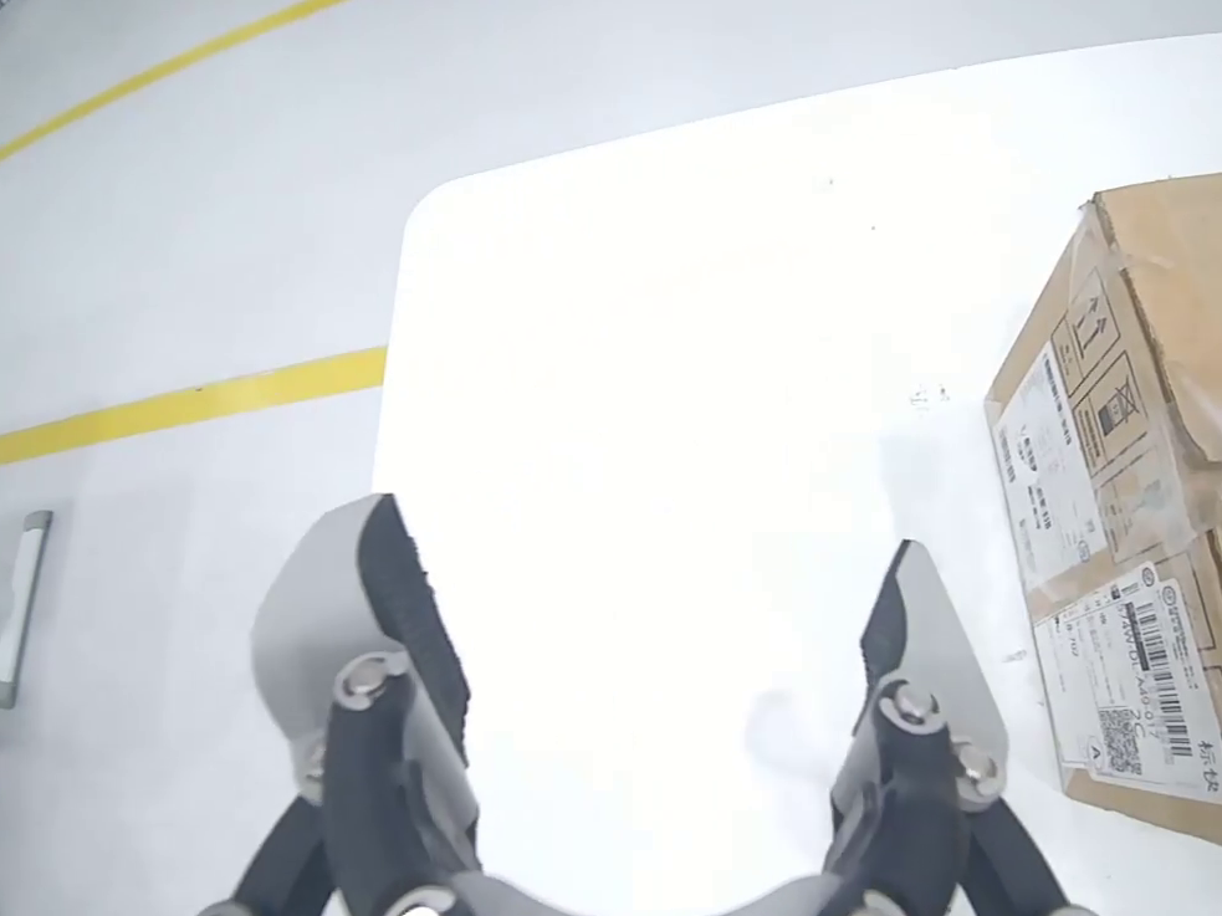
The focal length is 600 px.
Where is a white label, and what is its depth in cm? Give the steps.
Position in the image: (1123, 670)
Endpoints: (1105, 587), (1151, 790)
Apparent size = √((1151 − 1105)² + (790 − 587)²) = 208 px
Real size ≈ 8.3 cm
Distance = focal length × real size / apparent size = 600 × 8.3 / 208 = 23.9 cm
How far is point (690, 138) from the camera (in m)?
0.481
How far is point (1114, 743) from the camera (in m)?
0.252
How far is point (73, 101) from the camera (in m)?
1.994
